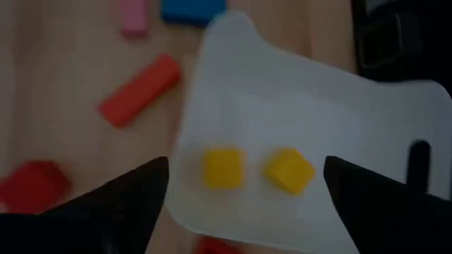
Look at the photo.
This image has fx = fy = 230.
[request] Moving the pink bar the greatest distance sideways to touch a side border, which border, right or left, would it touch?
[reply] right
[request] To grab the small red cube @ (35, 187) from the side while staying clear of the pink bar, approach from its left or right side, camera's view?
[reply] left
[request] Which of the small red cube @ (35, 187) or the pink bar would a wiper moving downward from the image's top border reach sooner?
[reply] the pink bar
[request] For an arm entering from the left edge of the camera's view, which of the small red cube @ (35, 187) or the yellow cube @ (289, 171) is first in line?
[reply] the small red cube
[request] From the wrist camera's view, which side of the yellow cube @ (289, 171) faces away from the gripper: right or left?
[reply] right
